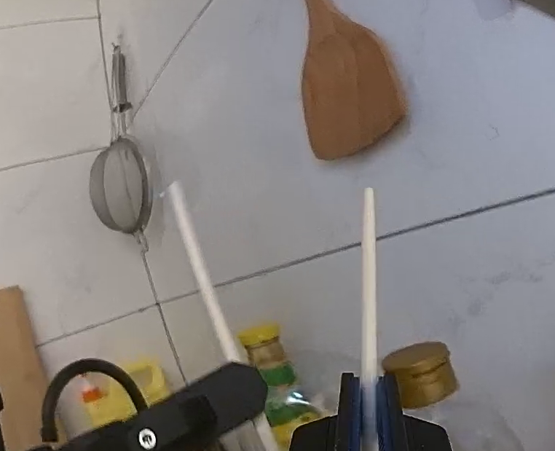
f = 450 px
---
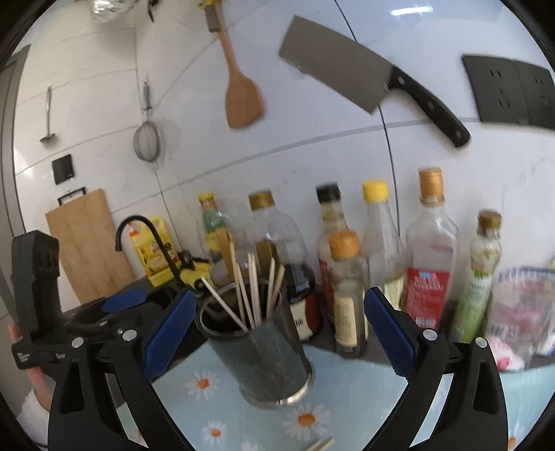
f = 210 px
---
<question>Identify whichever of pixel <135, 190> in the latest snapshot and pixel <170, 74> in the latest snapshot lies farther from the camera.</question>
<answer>pixel <135, 190> in the latest snapshot</answer>
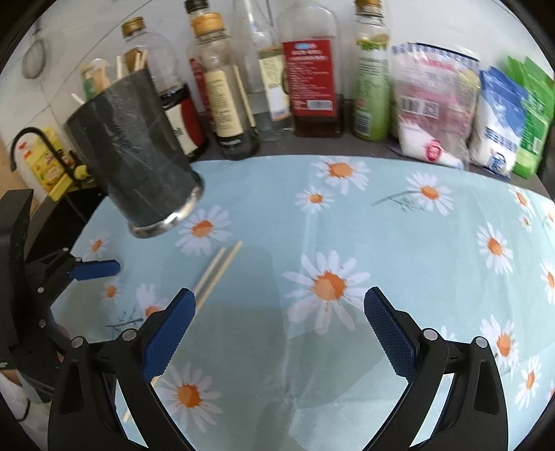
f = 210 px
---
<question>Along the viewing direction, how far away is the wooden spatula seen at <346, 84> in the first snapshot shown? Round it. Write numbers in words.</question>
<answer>thirty centimetres</answer>
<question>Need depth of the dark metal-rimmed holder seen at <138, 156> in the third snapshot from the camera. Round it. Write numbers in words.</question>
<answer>fifteen centimetres</answer>
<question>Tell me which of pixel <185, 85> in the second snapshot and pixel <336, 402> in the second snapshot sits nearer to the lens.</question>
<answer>pixel <336, 402> in the second snapshot</answer>
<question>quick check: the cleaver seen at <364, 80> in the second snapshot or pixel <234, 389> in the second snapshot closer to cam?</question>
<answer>the cleaver seen at <364, 80> in the second snapshot</answer>
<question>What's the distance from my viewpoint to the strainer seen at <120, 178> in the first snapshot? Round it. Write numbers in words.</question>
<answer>sixty-five centimetres</answer>
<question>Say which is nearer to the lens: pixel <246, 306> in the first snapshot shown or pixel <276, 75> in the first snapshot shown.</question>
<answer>pixel <276, 75> in the first snapshot shown</answer>
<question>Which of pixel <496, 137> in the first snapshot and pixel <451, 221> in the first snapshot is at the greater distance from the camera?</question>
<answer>pixel <451, 221> in the first snapshot</answer>
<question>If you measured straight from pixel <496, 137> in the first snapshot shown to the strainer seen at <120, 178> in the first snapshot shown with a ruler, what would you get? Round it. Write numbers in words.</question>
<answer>fifty-five centimetres</answer>
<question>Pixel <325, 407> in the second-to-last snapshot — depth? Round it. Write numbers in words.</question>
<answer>twenty-one centimetres</answer>
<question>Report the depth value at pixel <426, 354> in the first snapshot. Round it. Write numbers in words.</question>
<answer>nineteen centimetres</answer>
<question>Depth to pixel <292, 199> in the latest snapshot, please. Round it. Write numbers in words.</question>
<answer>twenty-one centimetres</answer>
